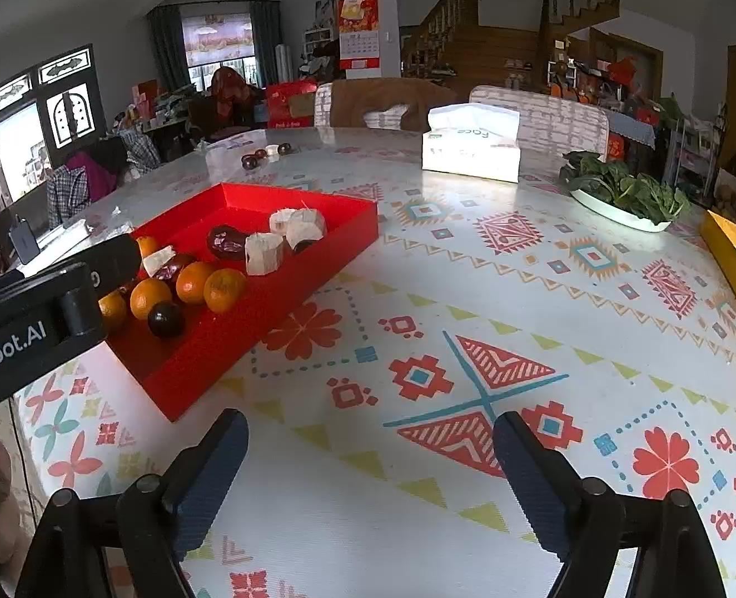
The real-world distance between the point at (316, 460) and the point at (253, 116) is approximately 395.0 cm.
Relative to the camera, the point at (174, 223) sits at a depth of 34.9 cm.
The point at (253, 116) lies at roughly 325.0 cm from the camera.
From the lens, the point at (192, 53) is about 406.4 cm away.
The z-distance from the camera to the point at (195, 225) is 36.6 cm.
